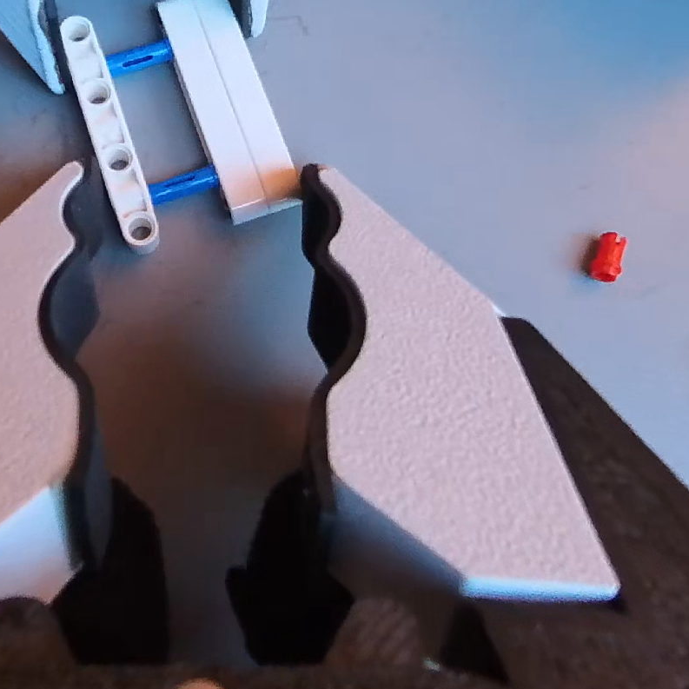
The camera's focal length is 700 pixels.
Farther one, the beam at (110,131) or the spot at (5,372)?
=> the beam at (110,131)
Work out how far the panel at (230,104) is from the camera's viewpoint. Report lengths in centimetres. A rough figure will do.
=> approximately 15 cm
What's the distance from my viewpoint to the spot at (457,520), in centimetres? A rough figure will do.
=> approximately 7 cm
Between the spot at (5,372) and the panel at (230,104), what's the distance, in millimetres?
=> approximately 88 mm
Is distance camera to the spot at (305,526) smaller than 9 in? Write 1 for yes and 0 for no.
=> 1
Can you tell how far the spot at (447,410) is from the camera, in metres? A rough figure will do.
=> approximately 0.08 m
